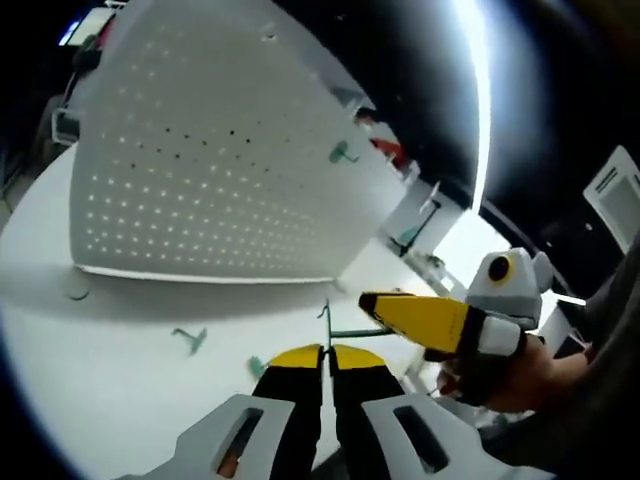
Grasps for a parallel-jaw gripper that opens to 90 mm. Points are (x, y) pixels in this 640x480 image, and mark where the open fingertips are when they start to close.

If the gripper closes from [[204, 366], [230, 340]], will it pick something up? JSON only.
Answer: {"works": false, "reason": "misses"}

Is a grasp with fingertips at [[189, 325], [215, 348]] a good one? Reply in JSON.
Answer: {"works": true}

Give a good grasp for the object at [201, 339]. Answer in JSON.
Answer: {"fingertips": [[191, 332], [208, 345]]}

